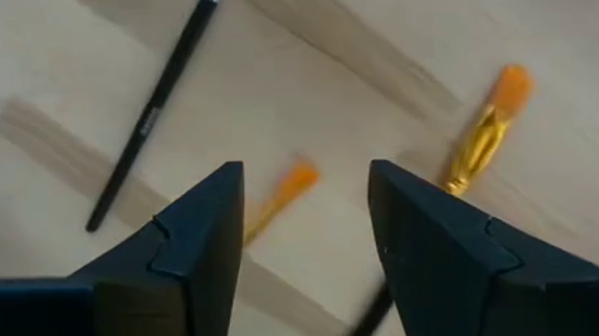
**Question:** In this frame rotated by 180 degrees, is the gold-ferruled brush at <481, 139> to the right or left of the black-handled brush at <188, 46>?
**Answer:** left

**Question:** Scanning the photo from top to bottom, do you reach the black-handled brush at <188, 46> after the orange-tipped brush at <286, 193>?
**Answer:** no

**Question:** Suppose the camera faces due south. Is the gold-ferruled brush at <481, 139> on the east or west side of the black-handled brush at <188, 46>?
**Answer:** west

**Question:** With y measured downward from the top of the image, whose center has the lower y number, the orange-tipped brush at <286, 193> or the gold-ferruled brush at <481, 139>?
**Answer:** the gold-ferruled brush

